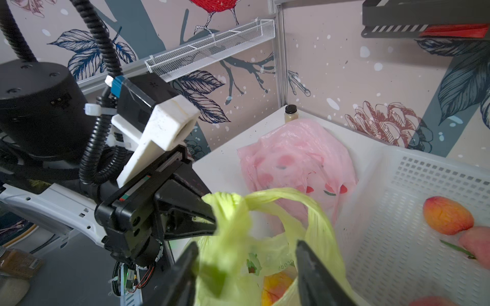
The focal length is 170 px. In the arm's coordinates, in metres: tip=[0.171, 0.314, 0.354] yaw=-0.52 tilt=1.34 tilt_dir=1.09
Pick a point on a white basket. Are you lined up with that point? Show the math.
White basket: pixel (402, 267)
Spot straight below the gripper: below the picture
Gap right in the picture ≈ 0.251 m
Gap up in the picture ≈ 0.085 m
Picture right, in the arm's axes = (cos(yaw), sin(yaw)) = (cos(-0.52), sin(-0.52)) = (0.868, -0.497)
Picture up, in the arm's axes = (-sin(yaw), cos(yaw)) = (0.497, 0.868)
Move = gap right · picture right + gap up · picture up = 0.251 · (0.868, -0.497) + 0.085 · (0.497, 0.868) = (0.260, -0.051) m
Goal = tip + move = (0.171, 0.314) + (0.260, -0.051) = (0.431, 0.263) m
Distance to move = √(0.260² + (-0.051)²) = 0.265 m
Lined up (within 0.02 m)? 0.265 ≥ 0.02, so no
